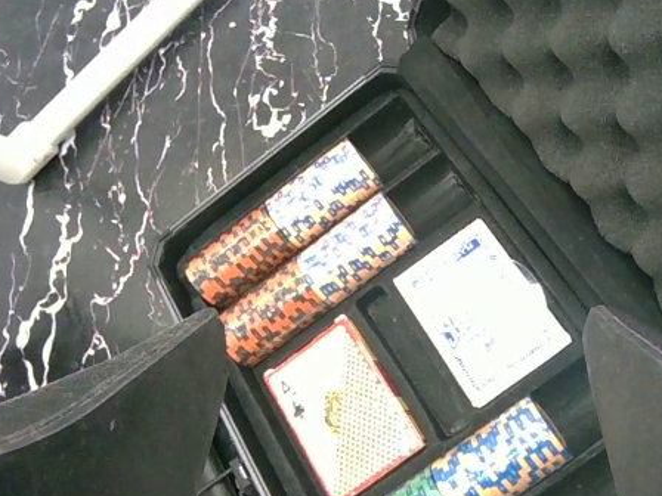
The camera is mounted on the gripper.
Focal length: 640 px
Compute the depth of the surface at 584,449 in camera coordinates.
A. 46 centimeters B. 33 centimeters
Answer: B.
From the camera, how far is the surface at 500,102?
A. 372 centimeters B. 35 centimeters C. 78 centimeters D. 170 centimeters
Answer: B.
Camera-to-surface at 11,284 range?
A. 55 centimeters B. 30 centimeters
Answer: A.
